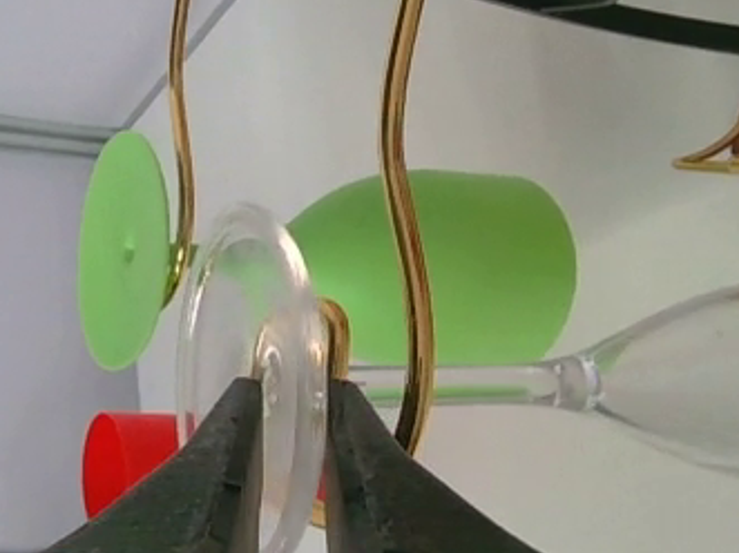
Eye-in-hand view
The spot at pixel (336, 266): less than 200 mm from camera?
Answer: No.
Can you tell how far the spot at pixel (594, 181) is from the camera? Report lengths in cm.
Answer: 45.4 cm.
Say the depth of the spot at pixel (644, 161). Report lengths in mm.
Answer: 430 mm.
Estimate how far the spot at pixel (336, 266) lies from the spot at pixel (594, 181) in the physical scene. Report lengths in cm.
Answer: 20.5 cm.
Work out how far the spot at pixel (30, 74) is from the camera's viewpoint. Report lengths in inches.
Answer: 35.1 in.
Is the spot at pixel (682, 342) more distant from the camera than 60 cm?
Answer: No.
